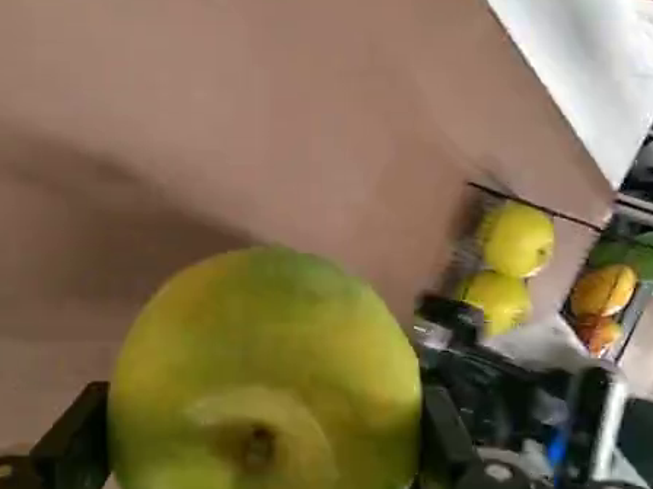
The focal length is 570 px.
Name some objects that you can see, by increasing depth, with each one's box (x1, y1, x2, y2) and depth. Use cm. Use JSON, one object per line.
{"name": "yellow lemon", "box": [478, 201, 555, 278], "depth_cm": 81.1}
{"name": "yellow lemon", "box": [455, 271, 532, 336], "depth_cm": 82.8}

